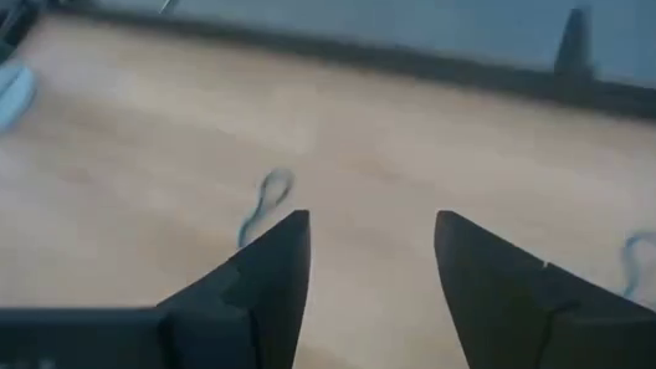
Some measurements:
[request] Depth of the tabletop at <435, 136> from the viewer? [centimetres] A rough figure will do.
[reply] 33
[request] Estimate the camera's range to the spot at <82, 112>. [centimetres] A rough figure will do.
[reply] 47
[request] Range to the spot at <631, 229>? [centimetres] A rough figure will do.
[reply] 27
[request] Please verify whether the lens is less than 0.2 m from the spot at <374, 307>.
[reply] no
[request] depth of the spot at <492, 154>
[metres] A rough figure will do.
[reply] 0.31
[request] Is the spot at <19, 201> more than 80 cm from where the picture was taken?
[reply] no
